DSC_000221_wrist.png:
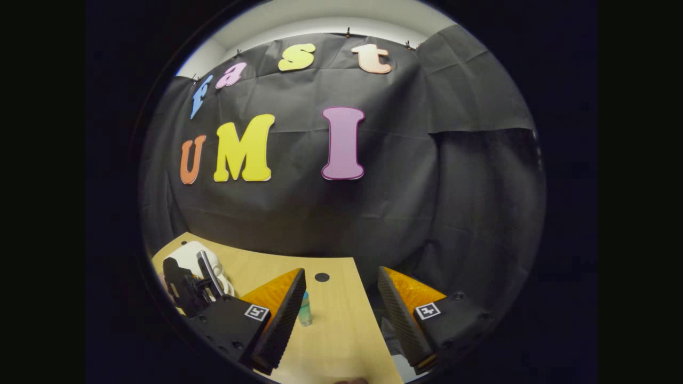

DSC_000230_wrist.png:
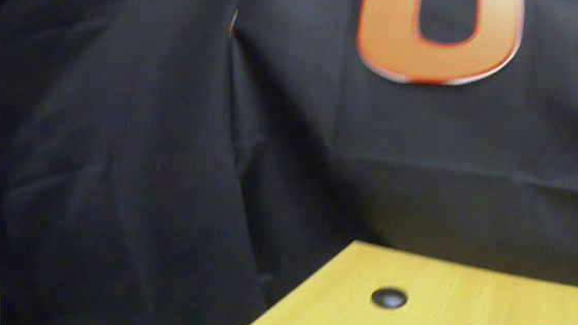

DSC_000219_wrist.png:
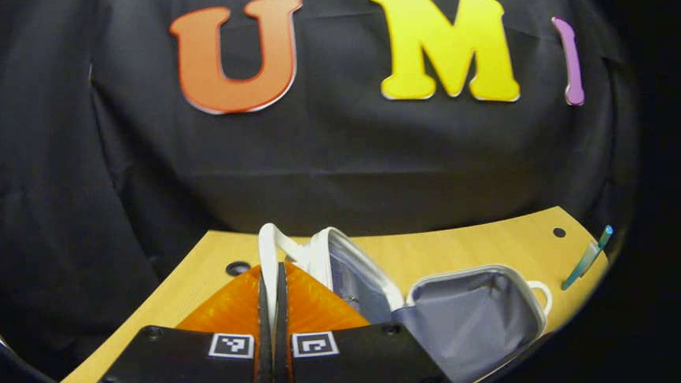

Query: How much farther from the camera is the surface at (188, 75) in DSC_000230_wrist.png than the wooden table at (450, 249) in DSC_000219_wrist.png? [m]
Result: 0.101 m
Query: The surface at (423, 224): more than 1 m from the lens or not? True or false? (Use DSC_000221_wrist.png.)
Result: false
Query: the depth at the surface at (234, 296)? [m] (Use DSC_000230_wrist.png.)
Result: 0.689 m
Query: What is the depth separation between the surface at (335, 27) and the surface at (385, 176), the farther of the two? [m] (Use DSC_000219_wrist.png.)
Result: 0.131 m
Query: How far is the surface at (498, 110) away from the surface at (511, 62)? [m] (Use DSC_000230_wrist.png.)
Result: 0.089 m
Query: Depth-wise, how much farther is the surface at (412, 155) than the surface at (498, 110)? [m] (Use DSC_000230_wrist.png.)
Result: 0.091 m
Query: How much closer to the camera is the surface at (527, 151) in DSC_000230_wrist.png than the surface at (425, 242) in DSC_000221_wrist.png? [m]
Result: 0.426 m
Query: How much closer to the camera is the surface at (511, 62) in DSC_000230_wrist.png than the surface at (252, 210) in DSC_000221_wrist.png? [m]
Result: 0.248 m
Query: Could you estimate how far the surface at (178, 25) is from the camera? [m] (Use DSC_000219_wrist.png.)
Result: 0.359 m
